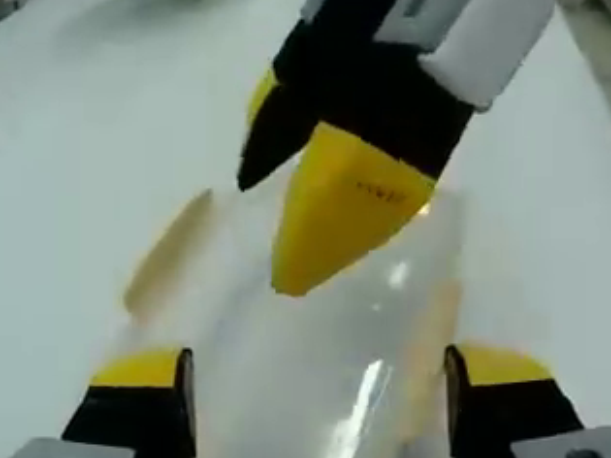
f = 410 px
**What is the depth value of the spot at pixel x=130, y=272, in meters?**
0.252 m

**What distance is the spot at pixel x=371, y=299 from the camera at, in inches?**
8.9 in

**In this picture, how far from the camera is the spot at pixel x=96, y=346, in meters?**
0.220 m

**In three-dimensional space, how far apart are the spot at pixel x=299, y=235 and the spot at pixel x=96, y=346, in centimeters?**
19.1 cm

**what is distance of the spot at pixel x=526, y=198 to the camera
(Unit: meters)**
0.252 m

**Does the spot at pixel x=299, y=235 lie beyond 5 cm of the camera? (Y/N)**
Y

